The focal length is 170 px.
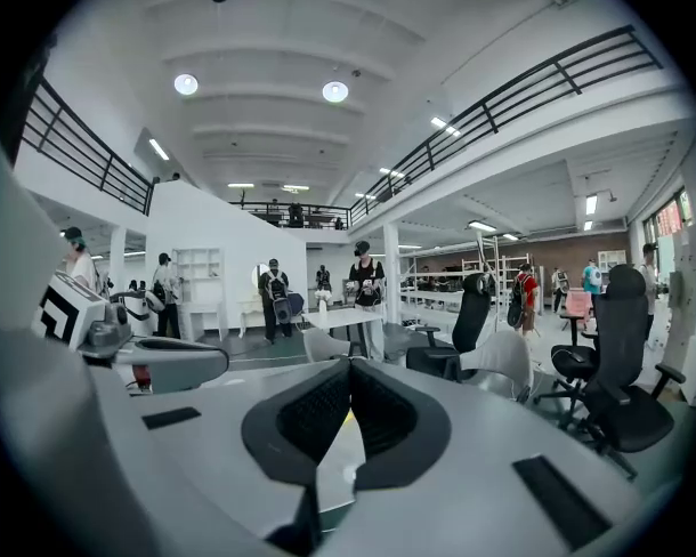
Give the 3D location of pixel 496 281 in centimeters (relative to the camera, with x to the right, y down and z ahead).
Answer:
(237.6, 5.5, 223.7)

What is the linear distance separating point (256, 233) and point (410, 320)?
4.304 metres

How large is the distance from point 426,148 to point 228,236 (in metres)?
4.689

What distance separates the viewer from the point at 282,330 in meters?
3.355

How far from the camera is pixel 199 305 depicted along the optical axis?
114.80 inches

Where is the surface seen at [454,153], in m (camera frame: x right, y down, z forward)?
(1.875, -2.208, 2.333)

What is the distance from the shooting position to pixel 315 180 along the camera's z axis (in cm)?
739.9

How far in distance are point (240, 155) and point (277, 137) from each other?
1.746 metres

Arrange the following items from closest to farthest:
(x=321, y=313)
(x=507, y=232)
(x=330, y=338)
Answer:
(x=330, y=338) → (x=321, y=313) → (x=507, y=232)

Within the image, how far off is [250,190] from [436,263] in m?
8.666

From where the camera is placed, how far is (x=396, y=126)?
3549mm

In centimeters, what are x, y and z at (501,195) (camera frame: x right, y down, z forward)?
(310.4, -167.2, 257.0)

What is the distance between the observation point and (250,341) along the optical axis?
9.684 feet

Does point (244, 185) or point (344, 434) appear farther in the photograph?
point (244, 185)

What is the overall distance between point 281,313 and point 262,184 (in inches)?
267.24

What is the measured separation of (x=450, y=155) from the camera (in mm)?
2418

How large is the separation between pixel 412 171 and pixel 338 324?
11.760 feet

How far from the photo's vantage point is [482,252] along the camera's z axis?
6.567ft

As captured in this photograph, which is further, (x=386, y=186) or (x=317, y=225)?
(x=317, y=225)

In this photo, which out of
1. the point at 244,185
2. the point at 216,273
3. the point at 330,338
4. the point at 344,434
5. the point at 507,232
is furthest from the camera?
the point at 244,185

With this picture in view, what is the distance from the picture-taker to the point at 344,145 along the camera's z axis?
17.629 feet

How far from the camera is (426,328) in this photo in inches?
63.02
